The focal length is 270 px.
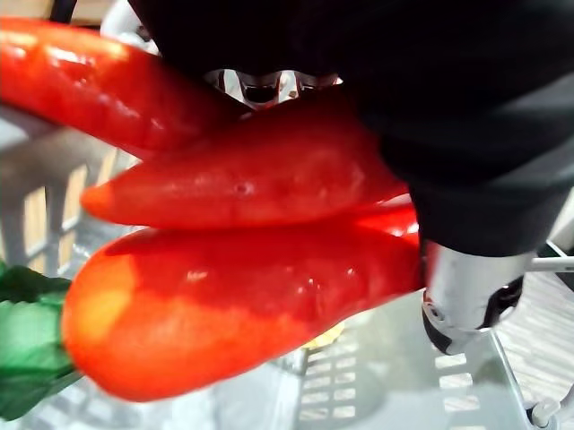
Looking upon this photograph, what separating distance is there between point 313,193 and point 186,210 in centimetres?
4.3

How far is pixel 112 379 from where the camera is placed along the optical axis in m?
0.09

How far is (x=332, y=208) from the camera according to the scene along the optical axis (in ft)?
0.32

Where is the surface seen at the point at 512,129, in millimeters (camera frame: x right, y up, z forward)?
(41, 18, 51)

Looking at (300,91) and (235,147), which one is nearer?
(235,147)

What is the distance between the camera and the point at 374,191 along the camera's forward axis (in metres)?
0.10

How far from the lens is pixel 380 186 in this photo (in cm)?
9.7

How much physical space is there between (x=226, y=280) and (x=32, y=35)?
0.11 meters

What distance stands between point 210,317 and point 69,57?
102 mm

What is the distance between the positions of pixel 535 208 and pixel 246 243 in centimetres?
8.6

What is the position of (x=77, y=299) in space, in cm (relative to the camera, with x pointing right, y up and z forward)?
(-7.3, -2.6, 9.1)

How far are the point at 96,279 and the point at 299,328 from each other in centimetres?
7.3

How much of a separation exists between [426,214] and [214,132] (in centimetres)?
7.6

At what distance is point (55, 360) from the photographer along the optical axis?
0.09 meters

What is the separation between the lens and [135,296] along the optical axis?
3.60 inches

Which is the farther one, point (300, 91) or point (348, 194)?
point (300, 91)

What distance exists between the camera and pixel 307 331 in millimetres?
102

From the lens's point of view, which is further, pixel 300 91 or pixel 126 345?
pixel 300 91

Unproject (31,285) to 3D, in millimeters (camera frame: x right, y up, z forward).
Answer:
(-98, -23, 101)

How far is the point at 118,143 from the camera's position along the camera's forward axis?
0.346 ft

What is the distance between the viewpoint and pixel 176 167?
0.293 ft
